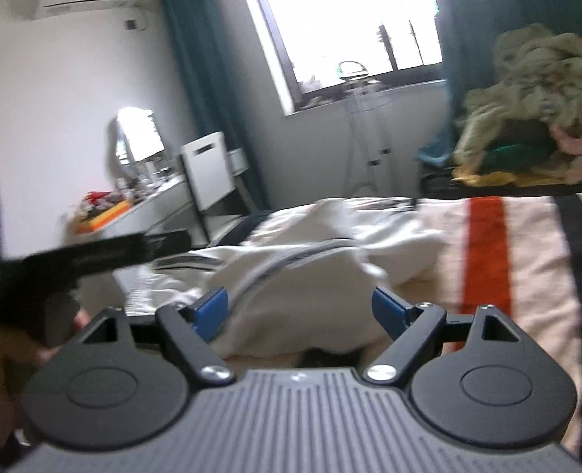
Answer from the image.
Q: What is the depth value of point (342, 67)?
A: 127.2 centimetres.
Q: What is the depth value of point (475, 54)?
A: 101.1 centimetres.
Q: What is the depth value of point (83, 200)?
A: 135.1 centimetres.
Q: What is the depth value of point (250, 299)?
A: 38.5 centimetres.
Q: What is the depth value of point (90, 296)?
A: 135.2 centimetres.
